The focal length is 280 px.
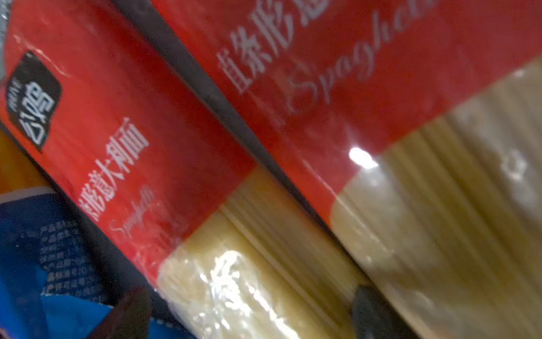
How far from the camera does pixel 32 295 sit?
136mm

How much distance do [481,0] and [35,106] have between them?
131 millimetres

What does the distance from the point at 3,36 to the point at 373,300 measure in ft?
0.663

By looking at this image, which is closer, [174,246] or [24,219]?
[174,246]

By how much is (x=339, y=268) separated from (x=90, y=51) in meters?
0.108

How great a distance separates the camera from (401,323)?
8.4 cm

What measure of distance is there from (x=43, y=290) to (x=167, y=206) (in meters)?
0.104

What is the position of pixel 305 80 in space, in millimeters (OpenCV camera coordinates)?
(8, -20, 64)

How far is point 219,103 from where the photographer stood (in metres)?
0.107

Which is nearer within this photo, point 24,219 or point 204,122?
point 204,122

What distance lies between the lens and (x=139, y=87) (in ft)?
0.289

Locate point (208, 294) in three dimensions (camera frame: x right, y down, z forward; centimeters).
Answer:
(-2.2, 4.1, 10.2)

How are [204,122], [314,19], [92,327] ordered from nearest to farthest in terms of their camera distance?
[314,19] < [204,122] < [92,327]

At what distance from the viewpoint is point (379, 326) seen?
0.274ft

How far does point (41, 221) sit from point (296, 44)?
166mm

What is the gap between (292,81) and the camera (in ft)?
0.216

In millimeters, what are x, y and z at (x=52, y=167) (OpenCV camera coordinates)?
(-90, -1, 108)

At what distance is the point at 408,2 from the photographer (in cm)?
5.2

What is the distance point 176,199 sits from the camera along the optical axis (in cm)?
9.3

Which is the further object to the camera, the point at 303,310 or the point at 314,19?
the point at 303,310

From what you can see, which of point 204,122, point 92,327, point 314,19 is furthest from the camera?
point 92,327

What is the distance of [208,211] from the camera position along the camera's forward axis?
0.092 meters

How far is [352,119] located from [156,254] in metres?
0.081
